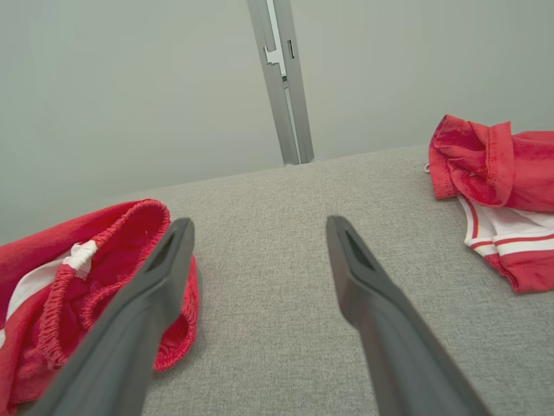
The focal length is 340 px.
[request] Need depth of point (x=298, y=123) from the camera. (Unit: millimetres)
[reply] 742
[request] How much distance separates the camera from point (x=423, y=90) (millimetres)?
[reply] 687
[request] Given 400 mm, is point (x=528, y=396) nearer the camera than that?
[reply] Yes
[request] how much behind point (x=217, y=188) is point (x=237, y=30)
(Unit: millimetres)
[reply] 186
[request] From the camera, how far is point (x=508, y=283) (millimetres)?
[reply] 242
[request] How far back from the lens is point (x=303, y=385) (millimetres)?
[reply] 211
